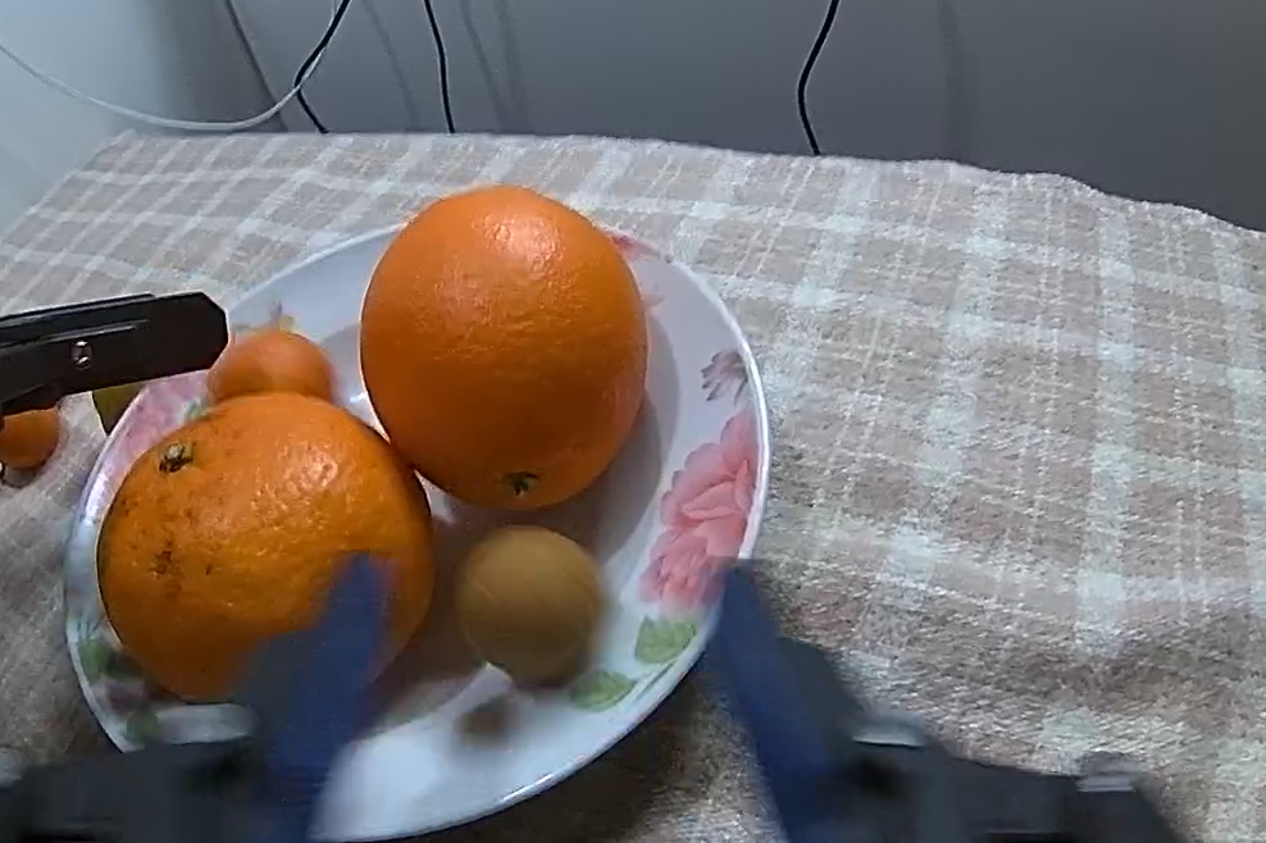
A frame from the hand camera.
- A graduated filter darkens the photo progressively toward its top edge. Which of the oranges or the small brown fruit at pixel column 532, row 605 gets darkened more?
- the oranges
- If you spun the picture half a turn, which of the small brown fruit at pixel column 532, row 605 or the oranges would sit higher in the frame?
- the small brown fruit
